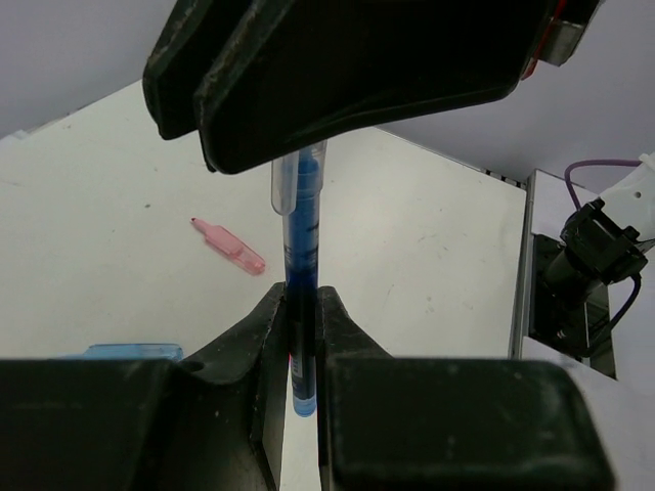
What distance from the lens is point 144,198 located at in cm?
52.2

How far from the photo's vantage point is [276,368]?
0.269 ft

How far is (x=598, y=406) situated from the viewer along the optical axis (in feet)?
1.47

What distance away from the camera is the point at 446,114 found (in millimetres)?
737

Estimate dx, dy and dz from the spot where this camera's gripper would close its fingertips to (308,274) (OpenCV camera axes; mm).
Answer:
(2, -9, -30)

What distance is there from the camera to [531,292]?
532 millimetres

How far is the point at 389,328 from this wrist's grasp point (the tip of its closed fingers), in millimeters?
334

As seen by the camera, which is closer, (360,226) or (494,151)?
(360,226)

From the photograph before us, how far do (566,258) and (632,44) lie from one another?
0.35m

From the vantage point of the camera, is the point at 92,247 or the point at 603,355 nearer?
the point at 92,247

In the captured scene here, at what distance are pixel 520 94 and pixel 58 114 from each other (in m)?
0.75

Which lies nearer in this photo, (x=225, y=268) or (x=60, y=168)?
(x=225, y=268)

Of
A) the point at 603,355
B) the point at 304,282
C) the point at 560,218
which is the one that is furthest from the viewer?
the point at 560,218

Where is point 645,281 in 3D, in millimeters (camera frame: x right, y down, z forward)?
(496, 50, 606)

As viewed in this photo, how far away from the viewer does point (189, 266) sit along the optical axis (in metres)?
0.47

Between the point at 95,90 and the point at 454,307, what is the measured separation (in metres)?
0.67

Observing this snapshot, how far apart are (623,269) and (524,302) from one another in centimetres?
11.7

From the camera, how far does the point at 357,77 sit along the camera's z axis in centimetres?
7.6

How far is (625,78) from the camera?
60.8cm

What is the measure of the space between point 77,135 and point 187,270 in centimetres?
29.9

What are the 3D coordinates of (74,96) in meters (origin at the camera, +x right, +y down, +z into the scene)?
(-0.394, -0.245, 0.638)

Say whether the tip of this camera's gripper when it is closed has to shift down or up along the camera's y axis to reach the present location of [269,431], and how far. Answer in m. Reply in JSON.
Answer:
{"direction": "down", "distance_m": 0.017}

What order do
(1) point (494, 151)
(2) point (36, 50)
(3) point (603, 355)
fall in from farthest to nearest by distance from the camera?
(1) point (494, 151) → (2) point (36, 50) → (3) point (603, 355)

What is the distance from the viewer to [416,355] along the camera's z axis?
448mm

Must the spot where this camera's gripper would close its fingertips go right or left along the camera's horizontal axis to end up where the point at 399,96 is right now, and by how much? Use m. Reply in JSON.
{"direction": "right", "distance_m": 0.022}

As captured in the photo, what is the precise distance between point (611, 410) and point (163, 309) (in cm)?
50.9

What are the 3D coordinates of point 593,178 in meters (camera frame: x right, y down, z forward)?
(0.496, -0.128, 0.721)
